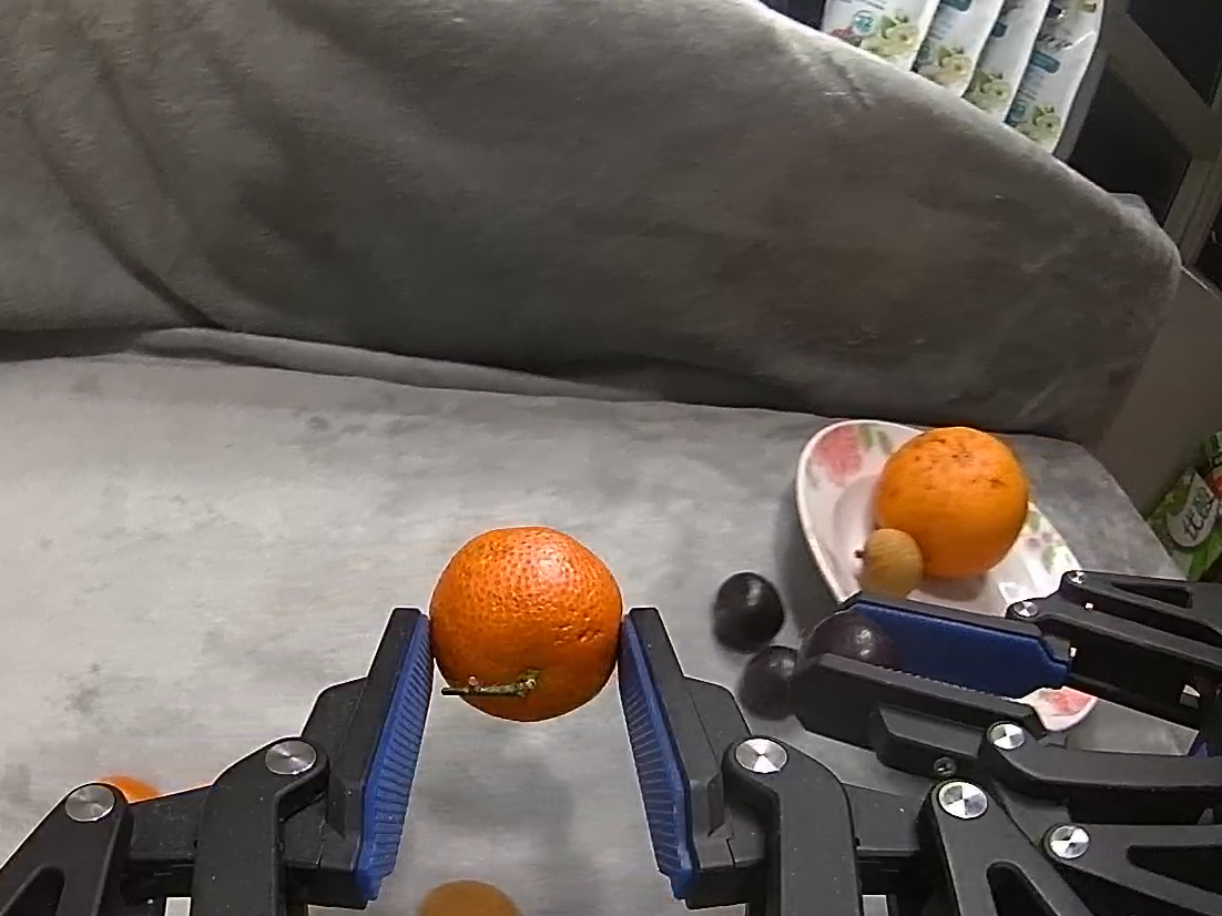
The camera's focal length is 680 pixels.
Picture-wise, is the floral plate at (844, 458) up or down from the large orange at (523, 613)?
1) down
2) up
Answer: 2
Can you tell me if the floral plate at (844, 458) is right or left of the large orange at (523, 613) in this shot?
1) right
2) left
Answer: 1
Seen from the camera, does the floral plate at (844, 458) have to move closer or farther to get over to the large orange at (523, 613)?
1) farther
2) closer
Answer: 2
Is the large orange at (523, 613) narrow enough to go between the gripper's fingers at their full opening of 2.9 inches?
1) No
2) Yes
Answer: 2
